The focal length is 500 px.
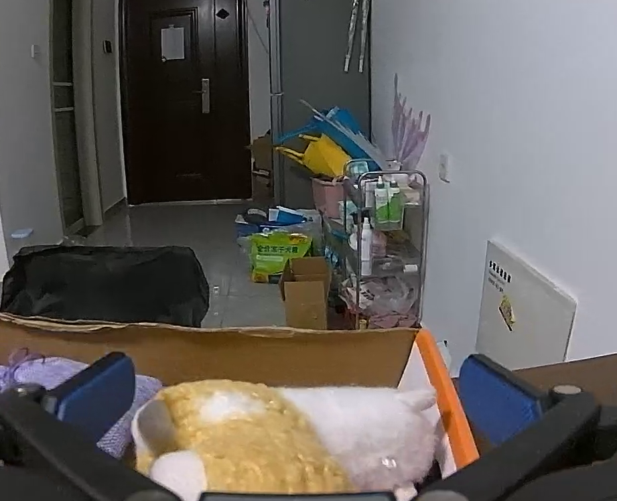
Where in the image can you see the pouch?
(17, 378)

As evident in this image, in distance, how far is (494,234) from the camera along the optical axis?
1.228 meters

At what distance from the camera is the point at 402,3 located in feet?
6.269

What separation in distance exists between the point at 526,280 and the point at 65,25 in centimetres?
358.4

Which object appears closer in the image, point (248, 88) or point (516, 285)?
point (516, 285)

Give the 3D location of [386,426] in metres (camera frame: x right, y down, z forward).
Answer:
(0.029, 0.065, 0.176)

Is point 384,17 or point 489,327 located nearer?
point 489,327

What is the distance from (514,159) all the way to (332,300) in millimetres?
1177

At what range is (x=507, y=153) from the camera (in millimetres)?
1132

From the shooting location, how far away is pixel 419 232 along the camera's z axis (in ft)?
5.973

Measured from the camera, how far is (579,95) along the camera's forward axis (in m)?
0.797

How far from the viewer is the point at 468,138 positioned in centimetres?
136.7

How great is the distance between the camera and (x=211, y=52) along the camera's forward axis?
4162 mm

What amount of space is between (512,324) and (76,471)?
1164 mm

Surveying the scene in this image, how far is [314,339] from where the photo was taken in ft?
0.935

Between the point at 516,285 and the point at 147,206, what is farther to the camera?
the point at 147,206

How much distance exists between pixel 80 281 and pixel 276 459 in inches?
39.54

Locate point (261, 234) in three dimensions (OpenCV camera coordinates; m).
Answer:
(-0.233, -0.078, 2.482)
